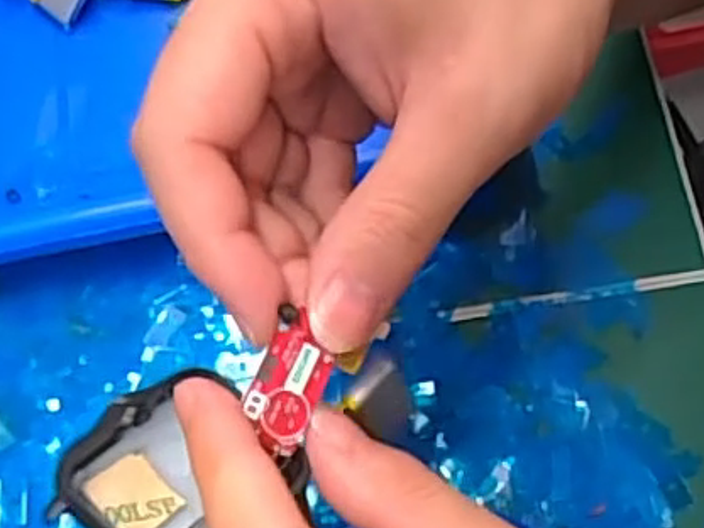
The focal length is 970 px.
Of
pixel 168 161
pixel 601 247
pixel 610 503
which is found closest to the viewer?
pixel 168 161

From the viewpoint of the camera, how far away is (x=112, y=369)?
1.065ft

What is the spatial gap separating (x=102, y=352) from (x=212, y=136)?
15.6 cm

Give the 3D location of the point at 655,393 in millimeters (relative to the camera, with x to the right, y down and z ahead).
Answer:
(100, 42, 307)

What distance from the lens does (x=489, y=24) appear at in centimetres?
19.7

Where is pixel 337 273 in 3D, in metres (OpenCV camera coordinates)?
(-0.002, 0.002, 0.200)

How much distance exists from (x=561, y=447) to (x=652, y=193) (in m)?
0.10

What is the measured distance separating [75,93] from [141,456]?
0.641 feet

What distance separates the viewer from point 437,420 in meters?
0.30

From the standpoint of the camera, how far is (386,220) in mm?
199

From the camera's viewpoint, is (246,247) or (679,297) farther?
(679,297)

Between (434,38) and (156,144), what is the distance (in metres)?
0.06

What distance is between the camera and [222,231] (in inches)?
7.64

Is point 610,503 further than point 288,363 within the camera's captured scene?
Yes

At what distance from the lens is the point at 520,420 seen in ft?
1.00

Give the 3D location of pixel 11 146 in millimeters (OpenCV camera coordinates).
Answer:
(-118, -40, 353)

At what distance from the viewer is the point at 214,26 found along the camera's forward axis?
0.634ft

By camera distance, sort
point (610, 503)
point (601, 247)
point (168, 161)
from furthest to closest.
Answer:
point (601, 247), point (610, 503), point (168, 161)

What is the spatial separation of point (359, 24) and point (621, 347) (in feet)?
0.54

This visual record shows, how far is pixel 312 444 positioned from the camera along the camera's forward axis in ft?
0.66

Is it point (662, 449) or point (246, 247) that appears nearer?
point (246, 247)

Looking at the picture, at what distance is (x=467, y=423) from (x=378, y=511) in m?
0.11

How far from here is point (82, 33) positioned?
1.204 ft
